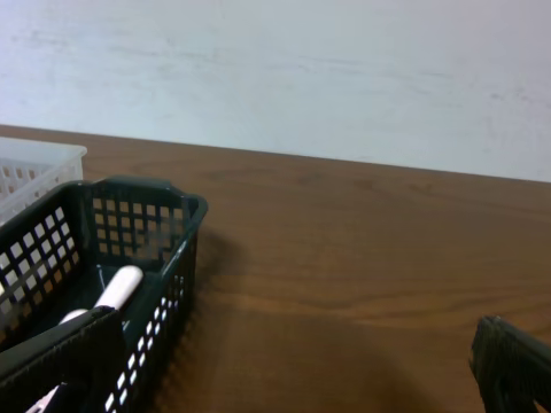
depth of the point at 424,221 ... 464 mm.
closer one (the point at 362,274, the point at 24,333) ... The point at 24,333.
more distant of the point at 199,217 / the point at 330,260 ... The point at 330,260.
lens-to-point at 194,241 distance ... 298 mm.
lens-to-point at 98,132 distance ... 639 mm.
